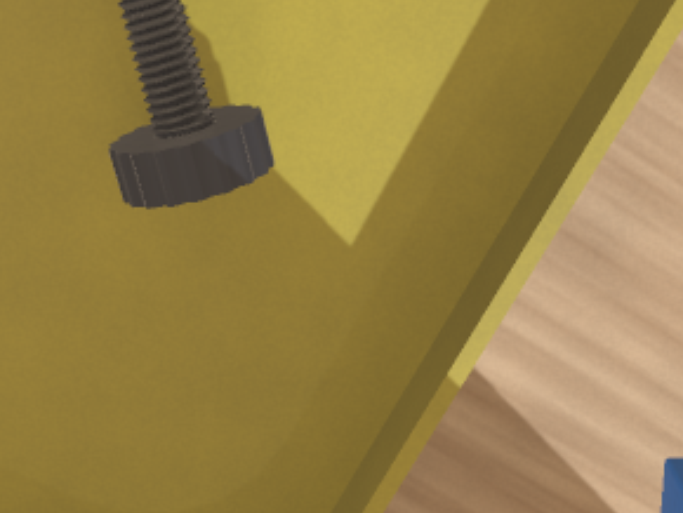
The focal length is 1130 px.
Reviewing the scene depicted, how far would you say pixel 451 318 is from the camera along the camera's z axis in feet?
0.64

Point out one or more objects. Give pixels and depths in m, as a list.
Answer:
- bolt [173, 81]: 0.165 m

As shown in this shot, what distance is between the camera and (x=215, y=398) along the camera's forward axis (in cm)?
20.1

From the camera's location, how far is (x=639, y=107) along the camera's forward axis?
0.19 meters

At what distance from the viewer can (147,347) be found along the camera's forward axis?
0.649 feet

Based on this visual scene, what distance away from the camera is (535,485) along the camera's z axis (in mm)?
212

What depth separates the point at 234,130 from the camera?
0.537ft
